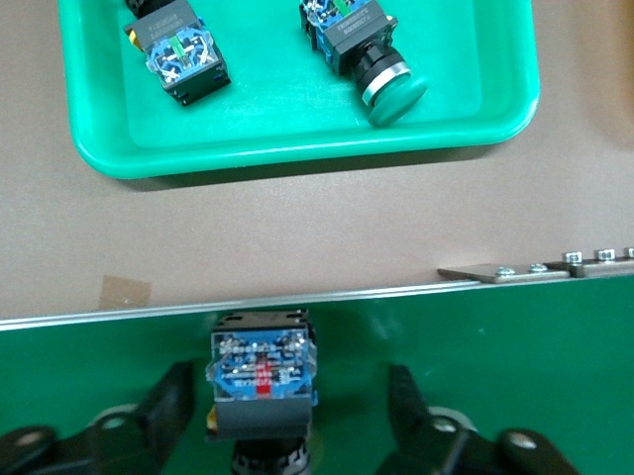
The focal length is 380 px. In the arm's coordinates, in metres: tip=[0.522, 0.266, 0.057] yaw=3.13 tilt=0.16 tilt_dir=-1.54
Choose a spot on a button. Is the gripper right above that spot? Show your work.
Button: pixel (263, 381)
Spot straight below the gripper: (294, 378)
Offset right in the image ~ -0.007 m
Offset up in the image ~ 0.012 m
Image right, in the arm's axes = (cos(yaw), sin(yaw)) = (cos(3.13), sin(3.13)) = (-1.000, 0.012)
Image up, in the arm's axes = (-sin(yaw), cos(yaw)) = (-0.012, -1.000)
Move = offset right * image right + offset up * image up = -0.007 * (-1.000, 0.012) + 0.012 * (-0.012, -1.000) = (0.007, -0.012) m
Target = tip + move = (0.522, 0.266) + (0.007, -0.012) = (0.529, 0.254) m
Distance to move = sqrt(0.007**2 + (-0.012)**2) = 0.014 m
Lined up (within 0.02 m)? 0.014 < 0.02, so yes
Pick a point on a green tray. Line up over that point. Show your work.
Green tray: pixel (297, 149)
Spot straight below the gripper: (294, 378)
Offset right in the image ~ 0.001 m
Offset up in the image ~ 0.109 m
Image right, in the arm's axes = (cos(yaw), sin(yaw)) = (cos(3.13), sin(3.13)) = (-1.000, 0.012)
Image up, in the arm's axes = (-sin(yaw), cos(yaw)) = (-0.012, -1.000)
Move = offset right * image right + offset up * image up = 0.001 * (-1.000, 0.012) + 0.109 * (-0.012, -1.000) = (-0.002, -0.109) m
Target = tip + move = (0.522, 0.266) + (-0.002, -0.109) = (0.520, 0.157) m
Distance to move = sqrt((-0.002)**2 + (-0.109)**2) = 0.109 m
Lined up to begin with (within 0.02 m)? 0.109 >= 0.02, so no
